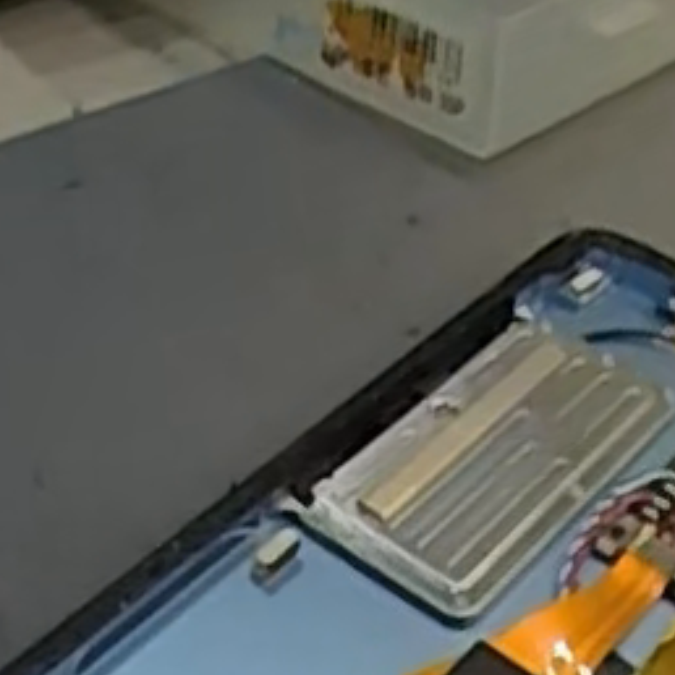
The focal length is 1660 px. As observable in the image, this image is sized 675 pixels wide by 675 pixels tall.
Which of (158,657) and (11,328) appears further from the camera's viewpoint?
(11,328)

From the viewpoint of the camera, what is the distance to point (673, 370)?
26.4 cm

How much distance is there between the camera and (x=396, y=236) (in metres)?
0.300

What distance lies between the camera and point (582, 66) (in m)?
0.318

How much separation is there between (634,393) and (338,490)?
5.3 cm

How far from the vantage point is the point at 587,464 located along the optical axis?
0.791 ft

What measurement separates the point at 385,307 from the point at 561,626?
0.091 metres

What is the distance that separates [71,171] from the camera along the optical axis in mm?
290

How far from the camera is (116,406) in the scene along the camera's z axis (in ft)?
0.853

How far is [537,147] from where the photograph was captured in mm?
317

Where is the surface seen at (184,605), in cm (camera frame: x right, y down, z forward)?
(-2.0, 3.4, 21.7)

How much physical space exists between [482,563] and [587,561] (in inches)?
0.56

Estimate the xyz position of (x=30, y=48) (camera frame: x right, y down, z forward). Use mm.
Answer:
(-64, -60, 346)

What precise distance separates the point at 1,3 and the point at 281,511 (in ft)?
0.536

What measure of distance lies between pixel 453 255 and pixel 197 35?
82 millimetres

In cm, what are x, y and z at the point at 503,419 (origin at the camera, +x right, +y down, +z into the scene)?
(2.5, 1.2, 24.6)

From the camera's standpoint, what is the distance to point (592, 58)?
1.044 feet

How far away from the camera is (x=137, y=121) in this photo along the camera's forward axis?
0.317m
